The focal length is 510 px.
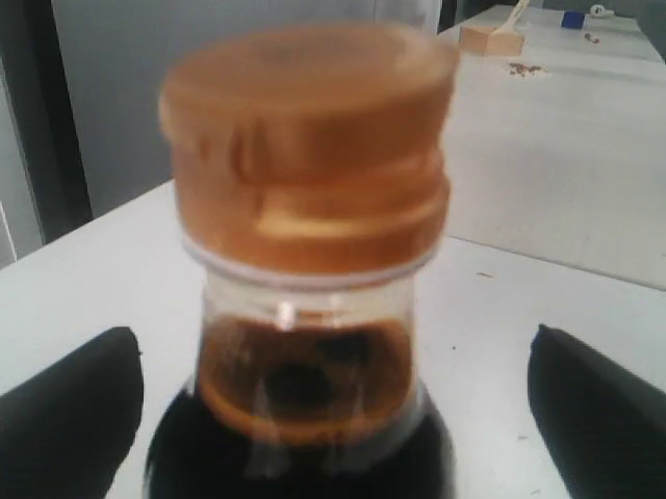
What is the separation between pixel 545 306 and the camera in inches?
15.79

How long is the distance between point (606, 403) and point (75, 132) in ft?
3.27

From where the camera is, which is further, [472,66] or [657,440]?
[472,66]

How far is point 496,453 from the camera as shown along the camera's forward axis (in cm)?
29.2

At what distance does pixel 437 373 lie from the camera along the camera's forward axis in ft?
1.12

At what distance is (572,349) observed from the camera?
0.337ft

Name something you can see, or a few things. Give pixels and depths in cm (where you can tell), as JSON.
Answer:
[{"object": "tan block", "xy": [489, 38], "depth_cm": 129.5}, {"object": "cap", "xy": [309, 146]}, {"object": "bottle", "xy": [303, 457]}]

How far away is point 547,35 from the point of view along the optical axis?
1.70m

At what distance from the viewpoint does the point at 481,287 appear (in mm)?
423

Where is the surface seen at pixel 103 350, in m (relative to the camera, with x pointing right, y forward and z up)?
(-0.045, 0.101, -0.024)

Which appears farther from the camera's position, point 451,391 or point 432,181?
point 432,181

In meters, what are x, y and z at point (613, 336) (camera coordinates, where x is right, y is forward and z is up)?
(0.202, 0.371, -0.079)

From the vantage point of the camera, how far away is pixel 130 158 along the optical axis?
1009mm

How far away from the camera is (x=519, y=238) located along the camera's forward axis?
1.644ft

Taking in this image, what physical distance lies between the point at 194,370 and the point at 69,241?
203 millimetres

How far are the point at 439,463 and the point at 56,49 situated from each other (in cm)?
86.4

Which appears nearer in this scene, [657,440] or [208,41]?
[657,440]

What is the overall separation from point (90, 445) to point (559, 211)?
1.802ft
